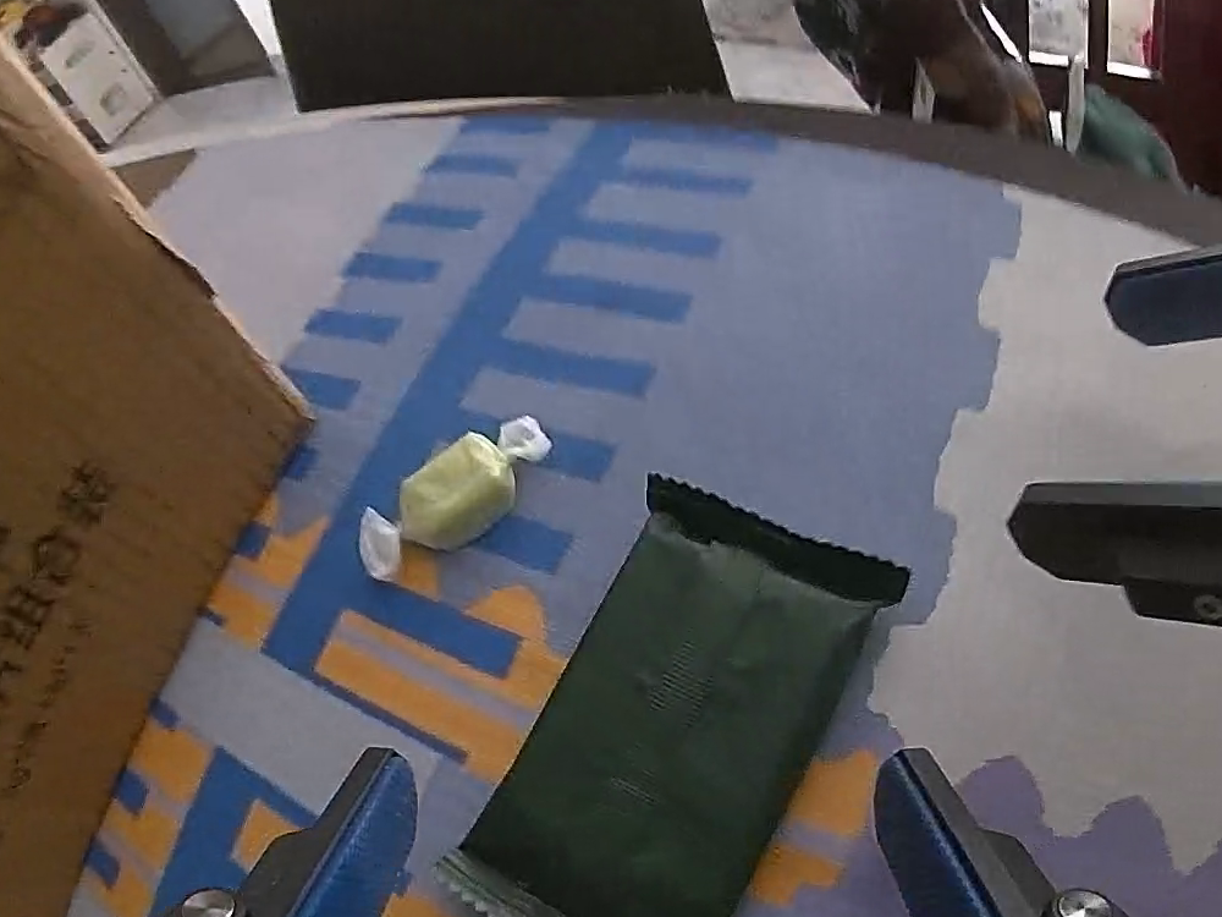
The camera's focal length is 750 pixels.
If held right in front of the wrist camera, which would block more of the view, the pale green candy at x=460, y=490 or the dark green packet at x=616, y=850?
the dark green packet
For a close-range photo scan at the same distance, which of the dark green packet at x=616, y=850 or the pale green candy at x=460, y=490 would take fewer shots to cover completely?
the pale green candy
